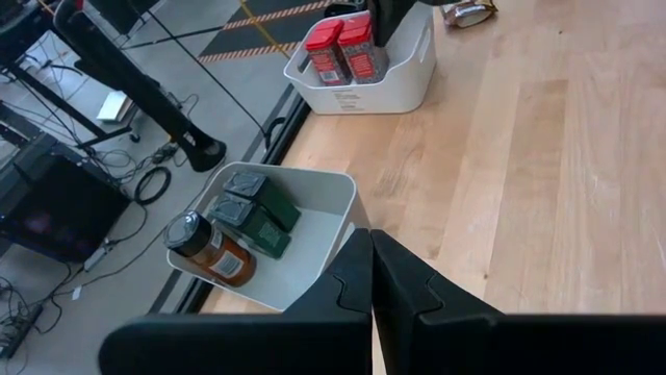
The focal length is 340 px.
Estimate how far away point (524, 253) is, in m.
0.298
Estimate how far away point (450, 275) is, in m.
0.313
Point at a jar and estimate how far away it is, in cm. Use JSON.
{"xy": [193, 238], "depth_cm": 32.6}
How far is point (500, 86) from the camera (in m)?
0.421
